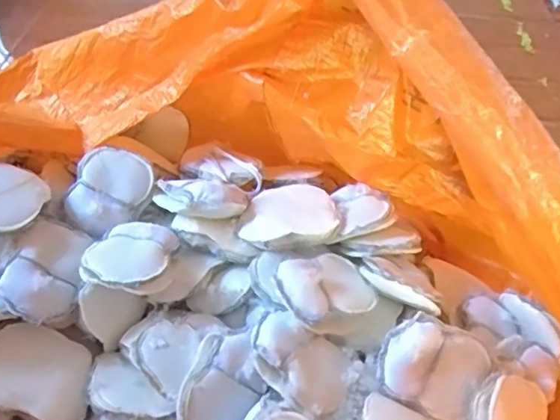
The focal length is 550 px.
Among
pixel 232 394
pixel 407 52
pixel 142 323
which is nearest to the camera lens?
pixel 407 52

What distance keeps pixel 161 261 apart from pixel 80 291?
136 mm

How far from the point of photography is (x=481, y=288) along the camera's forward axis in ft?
3.52

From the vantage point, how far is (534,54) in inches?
71.42

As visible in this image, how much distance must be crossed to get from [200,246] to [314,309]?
23.4cm

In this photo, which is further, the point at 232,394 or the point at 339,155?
the point at 339,155

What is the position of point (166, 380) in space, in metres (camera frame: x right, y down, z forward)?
(-0.170, 0.255, 0.812)

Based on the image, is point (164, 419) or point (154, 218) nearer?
point (164, 419)

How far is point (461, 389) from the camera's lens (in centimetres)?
85.8

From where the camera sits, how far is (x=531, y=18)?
1.93 m

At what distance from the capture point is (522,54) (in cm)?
181.6

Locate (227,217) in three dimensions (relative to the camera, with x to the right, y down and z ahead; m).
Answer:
(-0.092, 0.013, 0.962)

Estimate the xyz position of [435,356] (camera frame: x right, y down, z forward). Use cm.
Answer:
(23.7, 22.5, 85.9)

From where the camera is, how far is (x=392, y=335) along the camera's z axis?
0.87 metres

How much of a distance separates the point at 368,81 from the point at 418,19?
21.4cm

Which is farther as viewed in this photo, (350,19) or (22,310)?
(350,19)

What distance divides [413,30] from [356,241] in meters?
0.38

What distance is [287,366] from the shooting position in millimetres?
809

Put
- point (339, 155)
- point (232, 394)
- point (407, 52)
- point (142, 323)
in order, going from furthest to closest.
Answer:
point (339, 155) > point (142, 323) > point (232, 394) > point (407, 52)

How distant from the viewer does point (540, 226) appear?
751 millimetres

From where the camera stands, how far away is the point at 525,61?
5.881 ft

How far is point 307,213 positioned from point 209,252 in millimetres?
184

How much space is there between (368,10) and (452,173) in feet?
1.25
